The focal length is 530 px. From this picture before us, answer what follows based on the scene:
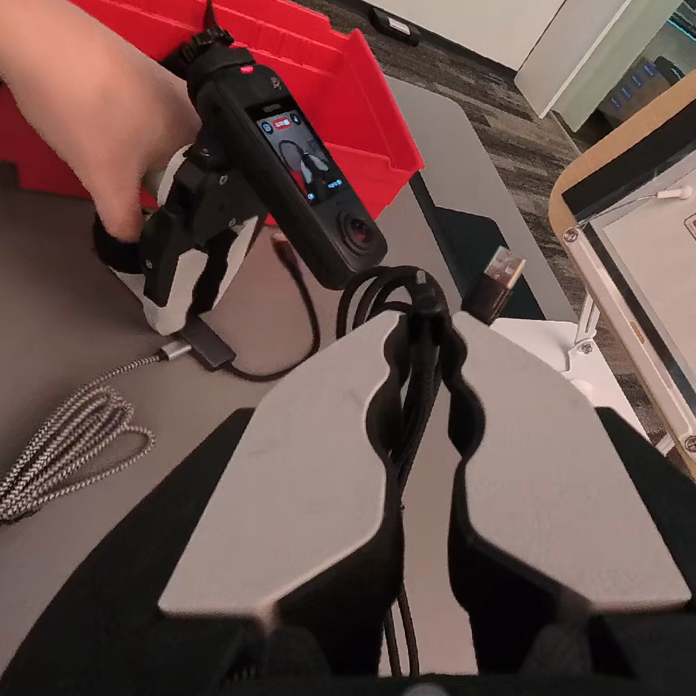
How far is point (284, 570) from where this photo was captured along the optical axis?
70mm

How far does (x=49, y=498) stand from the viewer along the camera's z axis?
0.30m

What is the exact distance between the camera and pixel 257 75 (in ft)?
0.87

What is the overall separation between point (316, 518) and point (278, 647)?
18 millimetres

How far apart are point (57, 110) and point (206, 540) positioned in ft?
0.88

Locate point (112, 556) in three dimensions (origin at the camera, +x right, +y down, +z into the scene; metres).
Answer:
(-0.030, 0.028, 0.076)

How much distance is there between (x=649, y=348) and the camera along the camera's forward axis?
1.196ft

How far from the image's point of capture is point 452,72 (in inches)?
117.38

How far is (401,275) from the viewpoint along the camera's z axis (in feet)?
0.55

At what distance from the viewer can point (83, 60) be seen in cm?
27.1

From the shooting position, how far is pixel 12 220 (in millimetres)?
392

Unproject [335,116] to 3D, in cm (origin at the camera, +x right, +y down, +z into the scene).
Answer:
(-0.5, -24.4, 57.5)

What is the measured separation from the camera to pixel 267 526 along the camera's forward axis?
0.08 metres

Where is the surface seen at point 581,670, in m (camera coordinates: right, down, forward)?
(0.026, 0.035, 0.053)
